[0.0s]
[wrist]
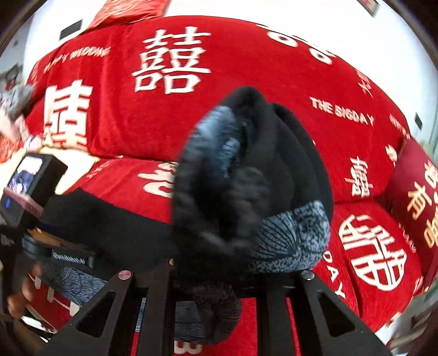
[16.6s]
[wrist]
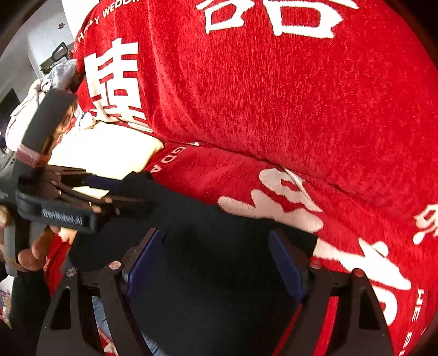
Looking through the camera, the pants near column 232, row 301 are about 10.7 cm away.
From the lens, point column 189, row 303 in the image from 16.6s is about 11.1 cm away.
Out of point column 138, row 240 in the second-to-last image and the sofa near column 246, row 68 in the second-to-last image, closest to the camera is point column 138, row 240 in the second-to-last image.
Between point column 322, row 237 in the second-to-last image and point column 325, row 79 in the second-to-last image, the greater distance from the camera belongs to point column 325, row 79 in the second-to-last image.
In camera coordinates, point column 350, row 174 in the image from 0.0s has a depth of 45.8 cm.
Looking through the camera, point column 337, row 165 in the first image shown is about 46.5 cm away.
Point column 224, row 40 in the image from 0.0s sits 37.5 cm from the camera.
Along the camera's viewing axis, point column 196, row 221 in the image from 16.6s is 16.2 cm out.
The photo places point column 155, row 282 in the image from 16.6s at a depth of 12.8 cm.
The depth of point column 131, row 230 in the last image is 16.6 cm.
